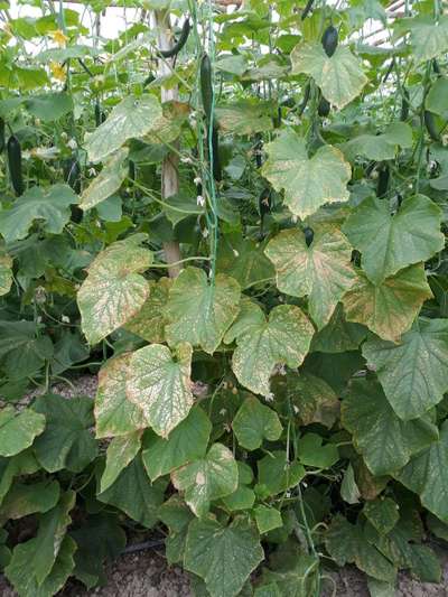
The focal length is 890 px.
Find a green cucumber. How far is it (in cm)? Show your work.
Location: (206, 85)
Endpoints: (205, 54), (208, 121)
Size in the image = sqrt((208 - 205)**2 + (121 - 54)**2) = 67 px
True size ~ 13.2 cm
Distance from the camera = focal length * true size / size in the image = 890 * 13.2 / 67 = 175.3 cm
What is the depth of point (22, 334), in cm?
216.1
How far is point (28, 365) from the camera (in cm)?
209.2
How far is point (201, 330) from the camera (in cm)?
173.5
